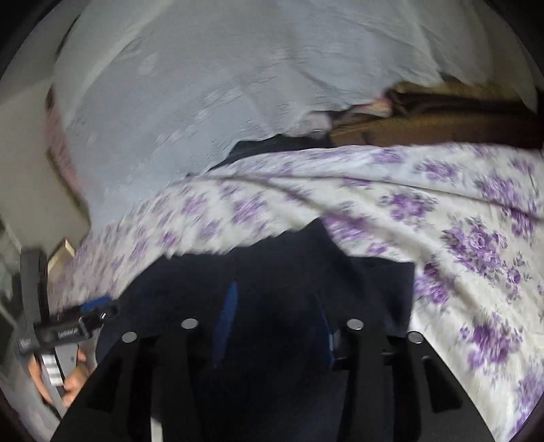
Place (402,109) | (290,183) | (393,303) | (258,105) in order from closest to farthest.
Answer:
(393,303), (290,183), (402,109), (258,105)

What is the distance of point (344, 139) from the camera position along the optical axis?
1.377 ft

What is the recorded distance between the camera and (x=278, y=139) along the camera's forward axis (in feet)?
1.665

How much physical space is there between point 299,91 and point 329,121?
0.104m

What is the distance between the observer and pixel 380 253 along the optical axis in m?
0.179

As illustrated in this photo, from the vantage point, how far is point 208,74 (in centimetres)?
41.6

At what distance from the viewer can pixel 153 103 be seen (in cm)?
47.8

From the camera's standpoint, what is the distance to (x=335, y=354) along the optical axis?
65 millimetres

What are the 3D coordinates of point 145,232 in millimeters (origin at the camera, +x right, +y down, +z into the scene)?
(-297, 3, 416)

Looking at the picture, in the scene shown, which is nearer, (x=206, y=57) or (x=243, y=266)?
(x=243, y=266)

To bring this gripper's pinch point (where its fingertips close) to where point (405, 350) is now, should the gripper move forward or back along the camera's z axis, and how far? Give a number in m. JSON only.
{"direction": "back", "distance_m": 0.071}

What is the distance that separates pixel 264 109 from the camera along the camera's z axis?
46.1 cm

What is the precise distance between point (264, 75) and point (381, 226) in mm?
440

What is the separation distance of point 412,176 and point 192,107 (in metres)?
0.567

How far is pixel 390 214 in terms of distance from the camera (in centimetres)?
19.6

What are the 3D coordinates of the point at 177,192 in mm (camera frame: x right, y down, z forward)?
(-247, -100, 490)

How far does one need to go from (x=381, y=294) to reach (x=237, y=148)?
1.767 ft

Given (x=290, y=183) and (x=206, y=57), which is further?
(x=206, y=57)

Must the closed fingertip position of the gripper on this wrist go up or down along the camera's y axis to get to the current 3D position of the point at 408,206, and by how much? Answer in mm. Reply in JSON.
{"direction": "up", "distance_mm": 63}

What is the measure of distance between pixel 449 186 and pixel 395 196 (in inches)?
2.72

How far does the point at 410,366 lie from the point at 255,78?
0.560 m

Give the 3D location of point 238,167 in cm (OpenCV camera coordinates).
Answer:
(-7.3, -13.4, 41.5)

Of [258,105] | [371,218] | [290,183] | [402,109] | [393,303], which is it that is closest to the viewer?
[393,303]

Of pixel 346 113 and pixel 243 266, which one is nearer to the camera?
pixel 243 266

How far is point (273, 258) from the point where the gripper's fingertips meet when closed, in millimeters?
71

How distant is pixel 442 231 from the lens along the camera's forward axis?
15.3cm

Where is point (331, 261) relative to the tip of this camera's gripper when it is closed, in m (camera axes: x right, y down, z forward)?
(0.048, -0.011, 0.041)
